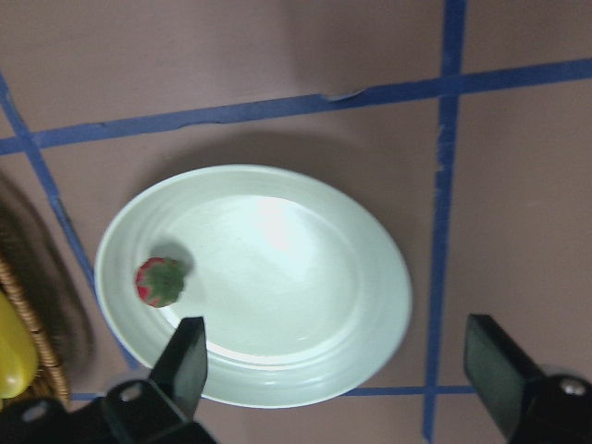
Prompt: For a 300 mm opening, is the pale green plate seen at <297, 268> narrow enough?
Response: Yes

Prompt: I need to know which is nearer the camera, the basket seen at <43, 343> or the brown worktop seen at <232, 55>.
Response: The brown worktop

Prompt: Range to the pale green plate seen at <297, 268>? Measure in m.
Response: Approximately 0.275 m

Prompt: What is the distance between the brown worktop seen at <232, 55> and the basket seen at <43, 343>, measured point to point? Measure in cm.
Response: Approximately 22.5 cm

